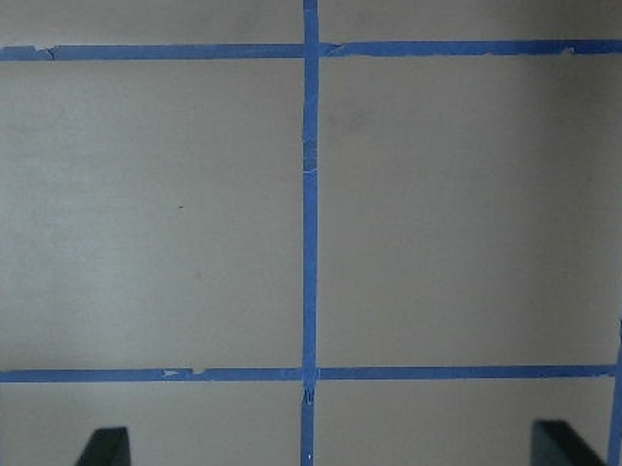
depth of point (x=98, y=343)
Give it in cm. Around 49.2 cm.
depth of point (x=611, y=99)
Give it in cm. Around 46.7 cm.
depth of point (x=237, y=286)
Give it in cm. Around 48.6 cm.
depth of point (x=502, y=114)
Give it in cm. Around 46.5 cm.
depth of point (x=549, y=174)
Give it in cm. Around 47.7 cm.
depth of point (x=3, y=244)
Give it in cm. Around 47.1 cm.
